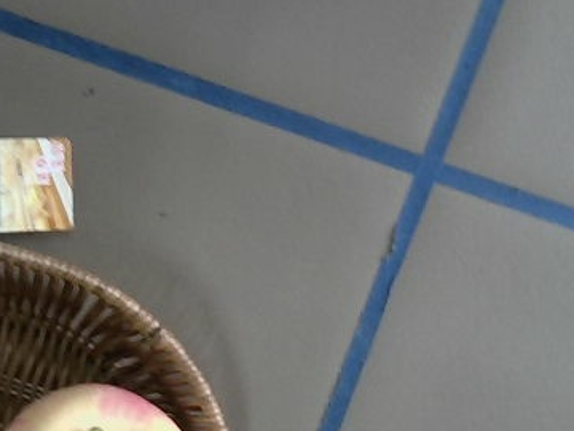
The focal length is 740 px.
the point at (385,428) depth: 34 cm
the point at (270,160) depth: 33 cm
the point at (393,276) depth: 34 cm
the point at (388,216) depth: 33 cm
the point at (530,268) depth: 34 cm
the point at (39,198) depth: 31 cm
